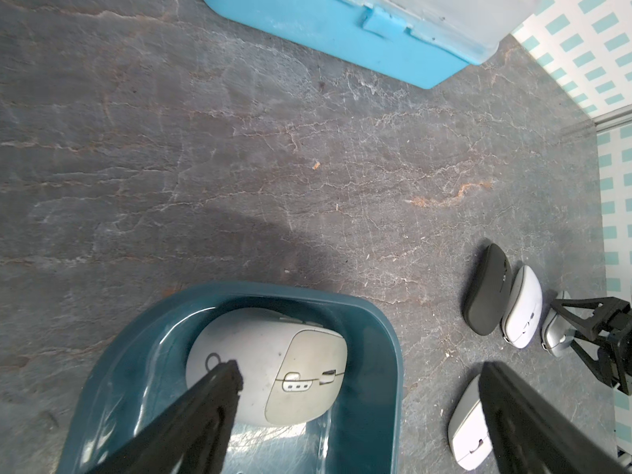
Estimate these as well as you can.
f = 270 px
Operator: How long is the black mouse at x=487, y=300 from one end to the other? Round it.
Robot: 4 inches
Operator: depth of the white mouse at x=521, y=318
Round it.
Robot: 14 inches
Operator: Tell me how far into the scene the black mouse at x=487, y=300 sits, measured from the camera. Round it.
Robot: 12 inches
